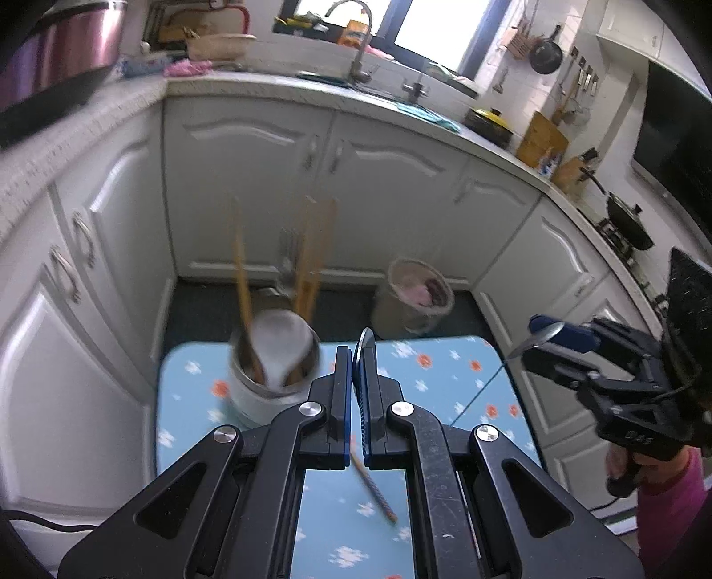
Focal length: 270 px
(1) What distance separates point (552, 433) from the camera in m?
Solution: 0.819 m or so.
(2) Range to point (255, 315) in m?
Solution: About 0.225 m.
(3) What is the distance between the camera and the floral table @ (427, 370) in m?
Solution: The camera is 0.426 m from the floral table @ (427, 370).
(4) Depth of the utensil holder @ (260, 403) from the viewer in m?
Solution: 0.218 m or so.
(5) Tell me the distance between the camera and point (382, 219). Measure in m.
Solution: Approximately 0.912 m.
(6) Camera-wise, point (459, 290) or point (542, 245), which is closer?
Solution: Should be point (542, 245).
(7) Depth reading at point (380, 439) in m?
Solution: Roughly 0.071 m from the viewpoint.
